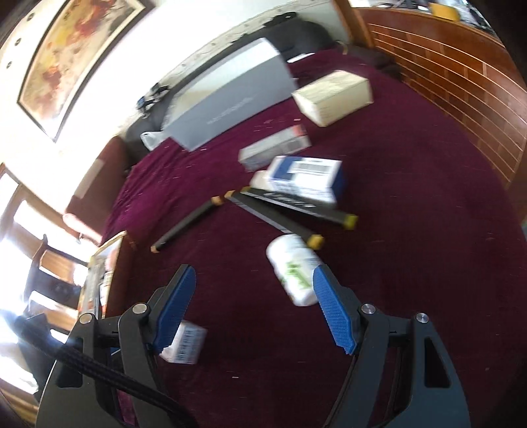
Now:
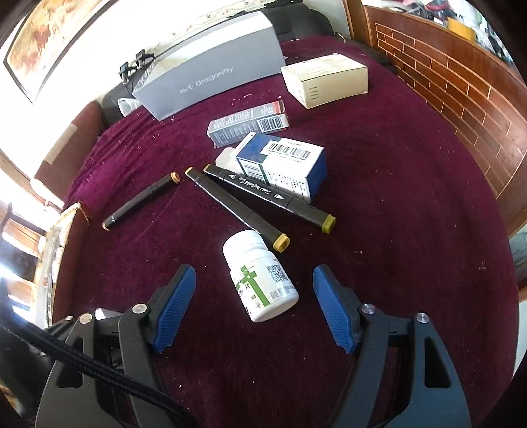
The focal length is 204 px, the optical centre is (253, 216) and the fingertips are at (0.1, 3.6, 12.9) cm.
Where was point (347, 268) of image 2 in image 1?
[372, 255]
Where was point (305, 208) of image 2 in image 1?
[331, 212]
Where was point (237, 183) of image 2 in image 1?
[271, 199]
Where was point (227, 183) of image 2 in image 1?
[263, 201]
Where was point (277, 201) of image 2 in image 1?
[307, 210]
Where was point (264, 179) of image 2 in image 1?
[294, 193]
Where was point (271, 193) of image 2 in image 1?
[301, 204]
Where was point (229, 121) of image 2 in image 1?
[257, 148]
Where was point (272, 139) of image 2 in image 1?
[296, 159]
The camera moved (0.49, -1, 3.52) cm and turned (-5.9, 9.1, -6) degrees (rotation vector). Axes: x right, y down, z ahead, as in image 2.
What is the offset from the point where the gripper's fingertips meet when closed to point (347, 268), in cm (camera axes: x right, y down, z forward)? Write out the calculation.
Match in image 1: (372, 255)
Lens distortion: too large to triangulate
Depth by eye ≈ 12.8 cm
Right of the camera ≈ 6.6 cm
Down from the camera ≈ 3.6 cm
From the fingertips = (right, down, depth) − fingertips = (6.6, 3.6, 12.8) − (0.1, 3.6, 12.9) = (6.5, 0.0, -0.1) cm
Between the fingers? no
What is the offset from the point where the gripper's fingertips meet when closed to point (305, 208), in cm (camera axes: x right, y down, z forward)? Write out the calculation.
Match in image 1: (331, 212)
Lens distortion: small
With the camera's turn undone = (331, 212) rotated by (5.9, -9.1, 6) degrees = (297, 198)
Disparity in y = 198 − 208 = -10 px
Pixels from centre = 198 − 216 = -18 px
Depth = (focal length × move down − pixels from centre × move ahead) / disparity = (204 × (-1) − (-18) × 3.52) / (-10) = (-204 − (-63.36)) / (-10) = -140.64 / (-10) = 14.1 cm
Right of the camera = (x − centre x) × depth / focal length = (305 − 253) × 14.1 / 204 = 3.6 cm
Down from the camera = (y − centre y) × depth / focal length = (208 − 216) × 14.1 / 204 = -0.6 cm
From the fingertips = (right, down, depth) − fingertips = (3.6, -0.6, 14.1) − (0.1, 3.6, 12.9) = (3.5, -4.2, 1.2) cm
Between the fingers? no
